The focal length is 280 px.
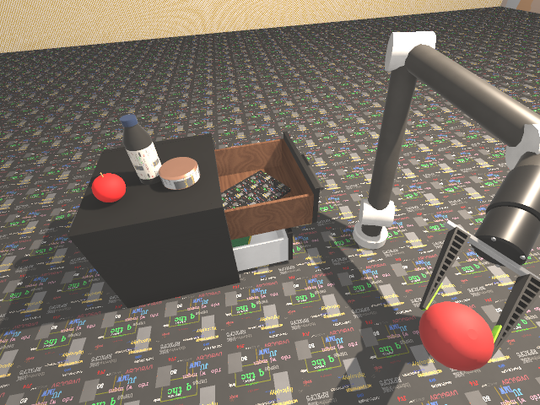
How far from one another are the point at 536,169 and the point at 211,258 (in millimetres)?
595

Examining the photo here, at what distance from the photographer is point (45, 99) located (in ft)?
6.01

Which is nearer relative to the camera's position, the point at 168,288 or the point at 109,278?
the point at 109,278

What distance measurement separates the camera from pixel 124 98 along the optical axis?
178.0 centimetres

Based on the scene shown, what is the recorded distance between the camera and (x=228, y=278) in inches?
28.40

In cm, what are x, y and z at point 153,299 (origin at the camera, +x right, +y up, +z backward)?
(-29.7, -25.0, -71.0)

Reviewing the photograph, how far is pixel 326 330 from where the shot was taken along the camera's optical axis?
64.3cm

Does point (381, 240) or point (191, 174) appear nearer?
point (191, 174)

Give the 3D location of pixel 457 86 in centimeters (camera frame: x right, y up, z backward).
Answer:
(32.9, 20.4, -48.6)

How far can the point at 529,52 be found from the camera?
2.03 m

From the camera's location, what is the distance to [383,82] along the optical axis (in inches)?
69.01

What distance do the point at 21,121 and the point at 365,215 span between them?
1964 mm

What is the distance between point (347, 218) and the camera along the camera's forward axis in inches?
35.54

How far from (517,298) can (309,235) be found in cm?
56.6

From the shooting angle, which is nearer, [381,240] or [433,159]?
[381,240]

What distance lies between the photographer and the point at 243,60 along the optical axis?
2.26 m

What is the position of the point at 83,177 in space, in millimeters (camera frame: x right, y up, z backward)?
(-775, 103, -1150)

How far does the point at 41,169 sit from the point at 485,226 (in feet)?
5.08

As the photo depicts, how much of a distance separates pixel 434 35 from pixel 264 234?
62.3 centimetres

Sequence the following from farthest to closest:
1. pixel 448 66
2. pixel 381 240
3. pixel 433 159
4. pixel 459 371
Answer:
pixel 433 159
pixel 381 240
pixel 459 371
pixel 448 66

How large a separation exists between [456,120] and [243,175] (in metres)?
1.14

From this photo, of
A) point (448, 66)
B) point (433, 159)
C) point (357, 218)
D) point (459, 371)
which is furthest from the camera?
point (433, 159)

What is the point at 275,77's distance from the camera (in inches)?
75.78
